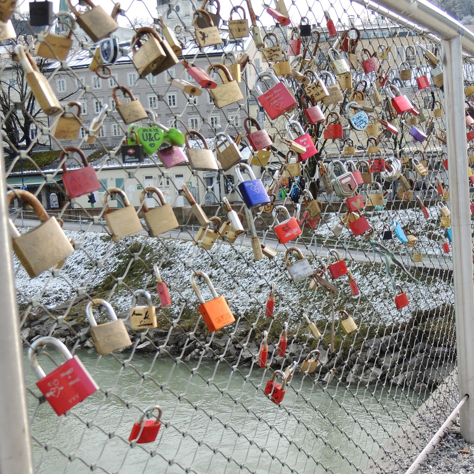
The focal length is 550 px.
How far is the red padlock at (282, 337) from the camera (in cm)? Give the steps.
Endpoints: (285, 321), (280, 356)
True size ≈ 9.7 cm
Apparent size = √((285 - 280)² + (356 - 321)²) = 35 px
Depth = focal length · true size / apparent size = 550 · 9.7 / 35 = 152.4 cm
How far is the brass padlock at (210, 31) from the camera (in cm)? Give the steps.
Endpoints: (200, 9), (211, 45)
True size ≈ 7.1 cm
Apparent size = √((211 - 200)² + (45 - 9)²) = 38 px
Depth = focal length · true size / apparent size = 550 · 7.1 / 38 = 102.8 cm
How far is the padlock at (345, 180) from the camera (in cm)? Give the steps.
Endpoints: (333, 160), (350, 196)
True size ≈ 11.1 cm
Apparent size = √((350 - 333)² + (196 - 160)²) = 40 px
Depth = focal length · true size / apparent size = 550 · 11.1 / 40 = 152.6 cm
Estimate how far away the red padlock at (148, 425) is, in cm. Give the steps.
Endpoints: (154, 404), (140, 443)
True size ≈ 7.9 cm
Apparent size = √((154 - 140)² + (443 - 404)²) = 41 px
Depth = focal length · true size / apparent size = 550 · 7.9 / 41 = 106.0 cm
